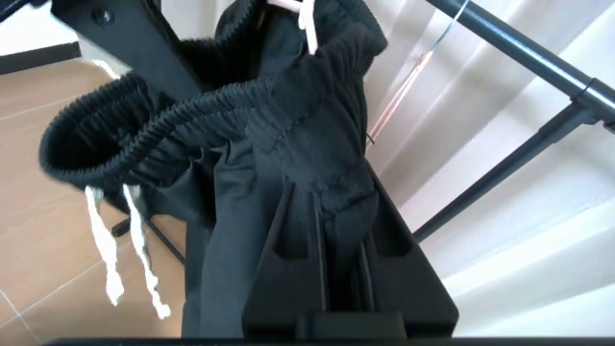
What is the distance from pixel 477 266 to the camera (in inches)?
29.78

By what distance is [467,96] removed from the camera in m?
0.581

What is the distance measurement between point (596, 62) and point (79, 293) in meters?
1.426

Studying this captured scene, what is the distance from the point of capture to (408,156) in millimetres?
739

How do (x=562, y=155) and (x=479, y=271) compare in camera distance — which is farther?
(x=479, y=271)

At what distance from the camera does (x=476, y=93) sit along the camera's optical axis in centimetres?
56.8

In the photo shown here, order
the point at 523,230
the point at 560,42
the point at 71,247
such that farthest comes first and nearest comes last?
the point at 71,247 > the point at 523,230 > the point at 560,42

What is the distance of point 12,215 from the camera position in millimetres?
1087

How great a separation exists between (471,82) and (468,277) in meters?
0.499

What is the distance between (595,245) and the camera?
561 millimetres

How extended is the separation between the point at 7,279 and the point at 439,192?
4.318 ft

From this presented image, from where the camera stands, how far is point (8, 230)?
41.38 inches

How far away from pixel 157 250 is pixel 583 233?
1.278m

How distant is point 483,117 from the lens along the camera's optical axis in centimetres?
57.8

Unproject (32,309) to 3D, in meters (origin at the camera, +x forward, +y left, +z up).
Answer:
(0.940, 0.853, -0.419)

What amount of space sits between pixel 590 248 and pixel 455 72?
0.412 metres

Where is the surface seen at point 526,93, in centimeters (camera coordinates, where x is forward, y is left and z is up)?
(51.7, -36.8, 13.6)

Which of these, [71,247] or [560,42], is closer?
[560,42]

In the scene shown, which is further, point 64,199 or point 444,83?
point 64,199

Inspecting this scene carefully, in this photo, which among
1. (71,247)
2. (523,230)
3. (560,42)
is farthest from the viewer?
(71,247)

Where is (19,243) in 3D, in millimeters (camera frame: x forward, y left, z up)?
(1041, 988, -237)

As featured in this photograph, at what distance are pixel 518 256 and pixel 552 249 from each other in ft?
0.227

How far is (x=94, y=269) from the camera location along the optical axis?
1087 millimetres
